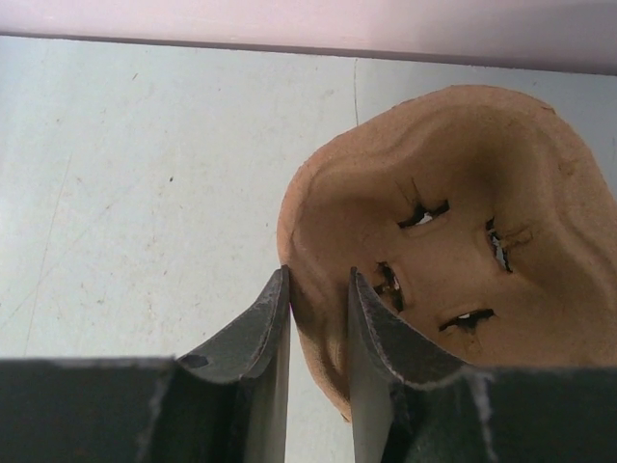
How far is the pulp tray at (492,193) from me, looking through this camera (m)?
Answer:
Somewhere near 0.146 m.
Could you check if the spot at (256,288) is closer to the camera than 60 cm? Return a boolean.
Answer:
true
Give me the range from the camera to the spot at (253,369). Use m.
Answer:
The depth is 0.069 m.
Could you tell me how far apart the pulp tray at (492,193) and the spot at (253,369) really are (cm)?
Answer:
Roughly 11.4 cm in a straight line.
